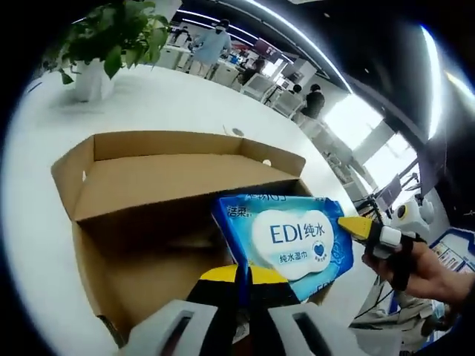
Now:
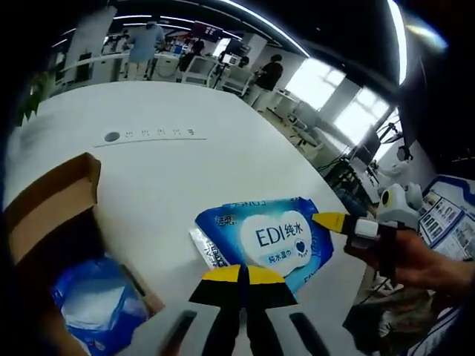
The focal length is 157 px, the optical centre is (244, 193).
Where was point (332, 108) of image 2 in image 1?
[365, 149]
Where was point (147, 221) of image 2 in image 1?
hidden
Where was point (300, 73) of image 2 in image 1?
[339, 108]
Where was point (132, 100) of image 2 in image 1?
[233, 105]
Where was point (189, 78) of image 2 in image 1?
[246, 92]
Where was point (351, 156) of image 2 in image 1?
[377, 196]
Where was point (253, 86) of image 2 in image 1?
[299, 113]
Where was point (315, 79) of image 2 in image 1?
[353, 117]
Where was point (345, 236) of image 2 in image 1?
[366, 250]
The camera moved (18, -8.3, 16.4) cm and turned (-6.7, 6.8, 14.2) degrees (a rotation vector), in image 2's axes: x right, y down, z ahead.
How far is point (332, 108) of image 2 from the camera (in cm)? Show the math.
In image 1: (365, 149)
Lens distortion: too large to triangulate
Estimated depth ≈ 319.3 cm
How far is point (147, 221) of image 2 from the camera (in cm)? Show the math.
In image 1: hidden, so can't triangulate
Estimated depth ≈ 19.4 cm
